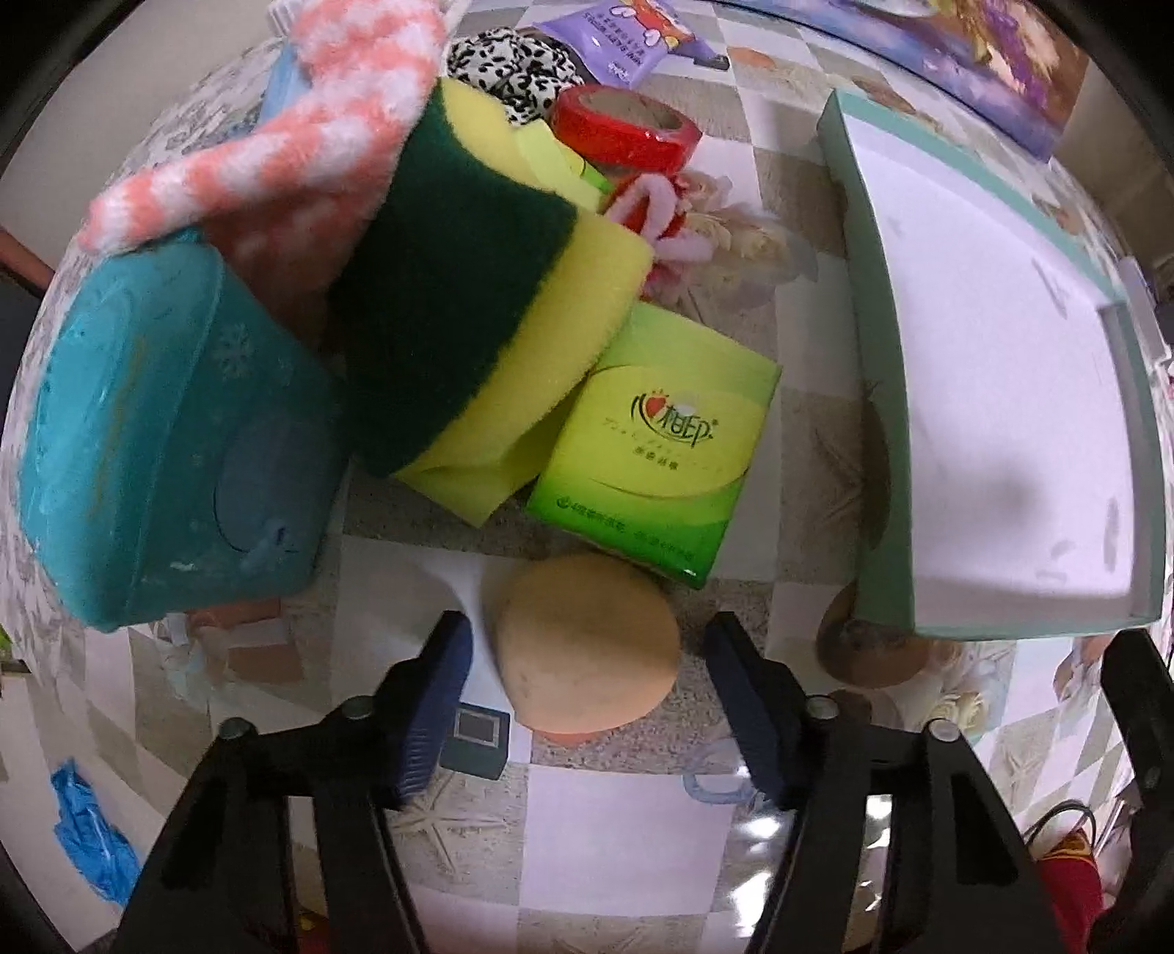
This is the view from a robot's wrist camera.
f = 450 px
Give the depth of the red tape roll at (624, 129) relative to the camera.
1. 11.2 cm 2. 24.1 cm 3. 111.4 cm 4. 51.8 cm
1
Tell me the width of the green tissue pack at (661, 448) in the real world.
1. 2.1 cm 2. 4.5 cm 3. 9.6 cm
2
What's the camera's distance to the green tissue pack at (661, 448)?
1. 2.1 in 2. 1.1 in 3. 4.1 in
3
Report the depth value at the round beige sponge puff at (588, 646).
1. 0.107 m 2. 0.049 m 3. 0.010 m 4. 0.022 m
1
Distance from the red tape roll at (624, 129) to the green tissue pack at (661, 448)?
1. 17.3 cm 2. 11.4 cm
2
